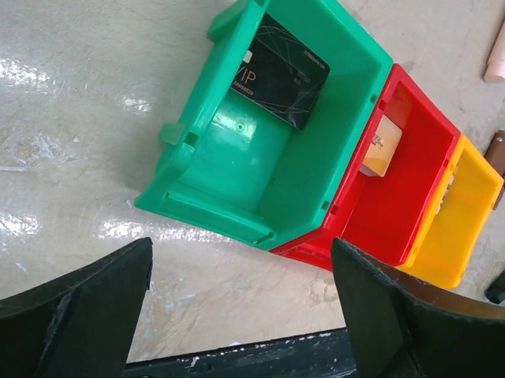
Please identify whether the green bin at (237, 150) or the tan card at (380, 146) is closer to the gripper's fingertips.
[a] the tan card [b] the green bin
b
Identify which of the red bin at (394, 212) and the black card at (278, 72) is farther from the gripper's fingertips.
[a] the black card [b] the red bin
b
